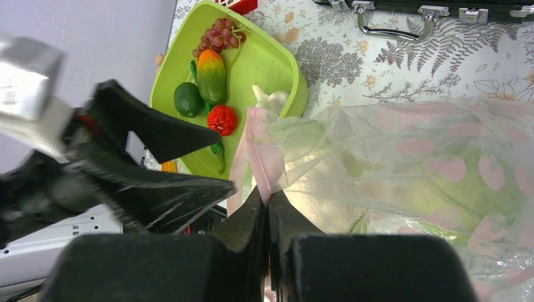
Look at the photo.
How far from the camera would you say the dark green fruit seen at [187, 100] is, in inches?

22.4 inches

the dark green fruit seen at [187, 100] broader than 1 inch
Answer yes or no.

yes

